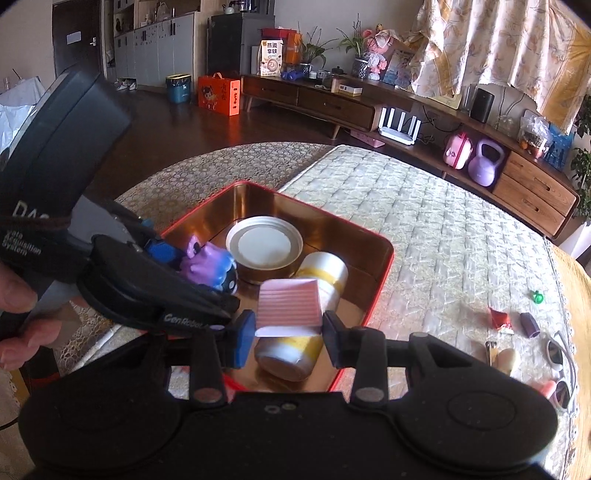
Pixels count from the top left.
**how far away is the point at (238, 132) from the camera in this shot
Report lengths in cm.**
178.2

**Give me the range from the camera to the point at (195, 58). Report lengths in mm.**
2085

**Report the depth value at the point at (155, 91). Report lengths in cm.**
268.8

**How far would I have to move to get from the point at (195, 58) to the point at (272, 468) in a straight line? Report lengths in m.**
2.953

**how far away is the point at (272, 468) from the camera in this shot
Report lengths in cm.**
3.7

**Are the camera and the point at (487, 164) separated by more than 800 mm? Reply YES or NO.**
YES

